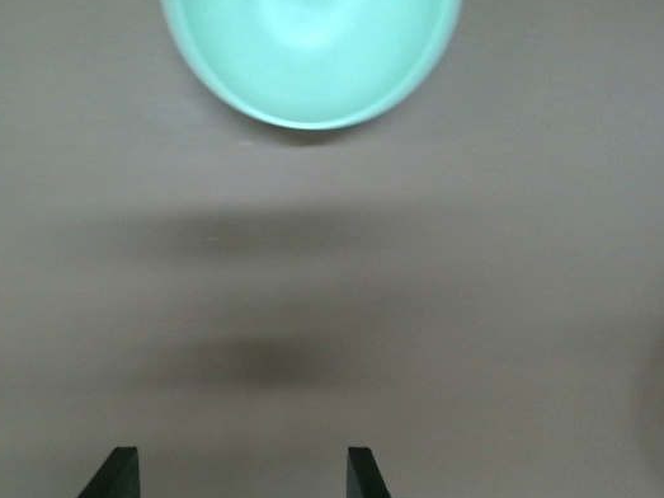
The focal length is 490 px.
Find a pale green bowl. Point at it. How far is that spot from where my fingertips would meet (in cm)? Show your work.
Where the fingertips would meet: at (242, 468), depth ≈ 16.4 cm
Pale green bowl: at (310, 43), depth ≈ 27.2 cm
Ahead = object depth − fingertip depth = 27.2 − 16.4 = 10.8 cm
Right of the fingertips ≈ 3.1 cm
Down from the fingertips ≈ -19.5 cm
Total distance = √(ahead² + right² + down²) = √(10.8² + 3.1² + (-19.5)²) = 22.5 cm
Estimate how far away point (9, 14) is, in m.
0.274
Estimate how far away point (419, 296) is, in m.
0.320
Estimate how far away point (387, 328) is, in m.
0.324
